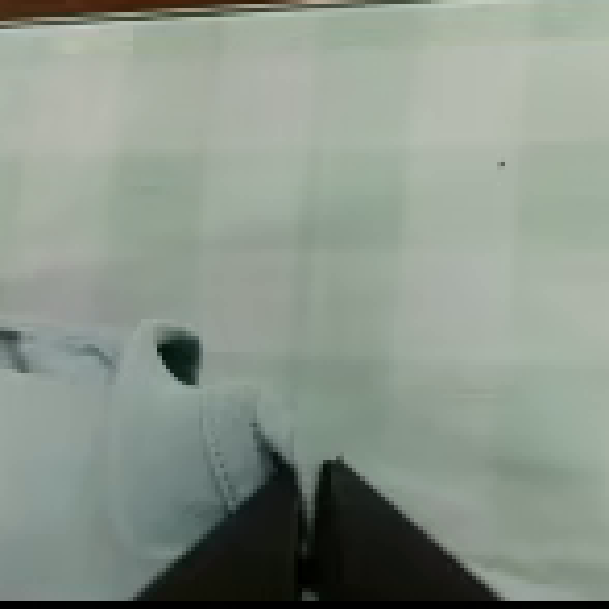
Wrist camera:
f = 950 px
- The point at <300, 395> — depth?
- about 332 millimeters
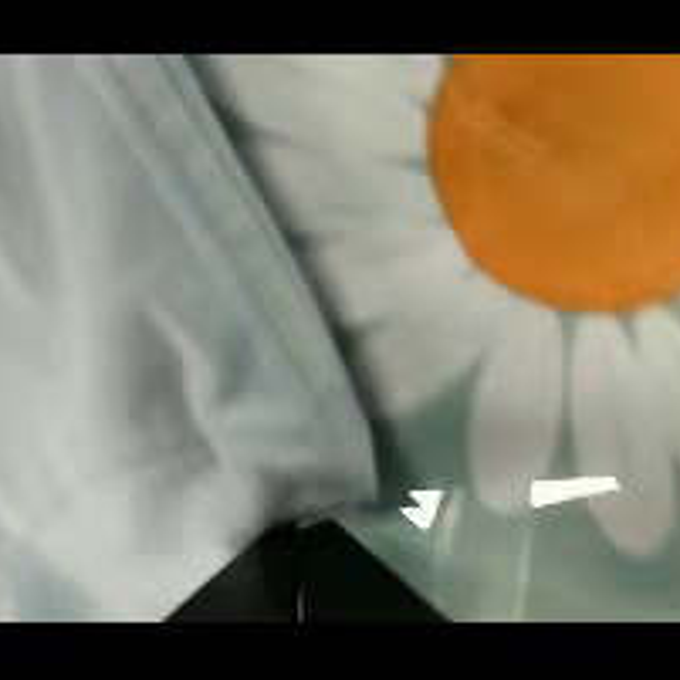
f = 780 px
- The point at <333, 96> — depth?
- about 125 millimeters
